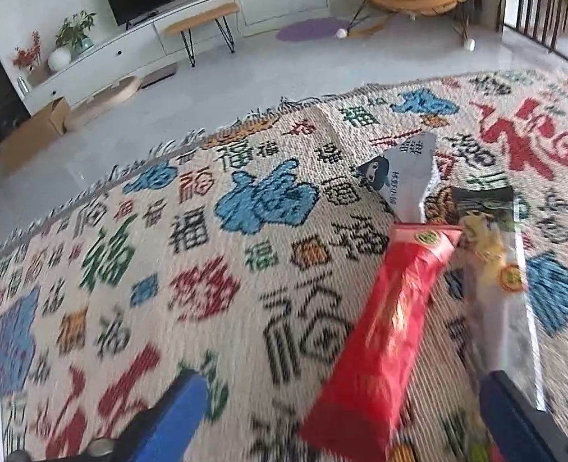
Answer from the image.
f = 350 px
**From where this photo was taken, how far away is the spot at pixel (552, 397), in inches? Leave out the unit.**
4.5

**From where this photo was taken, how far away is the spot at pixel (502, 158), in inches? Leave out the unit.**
8.8

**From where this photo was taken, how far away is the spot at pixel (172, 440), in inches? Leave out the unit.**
3.1

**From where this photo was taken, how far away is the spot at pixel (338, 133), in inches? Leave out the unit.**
10.9

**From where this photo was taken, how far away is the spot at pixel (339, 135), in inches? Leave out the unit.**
10.8

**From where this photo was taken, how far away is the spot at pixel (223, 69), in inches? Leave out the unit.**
72.1

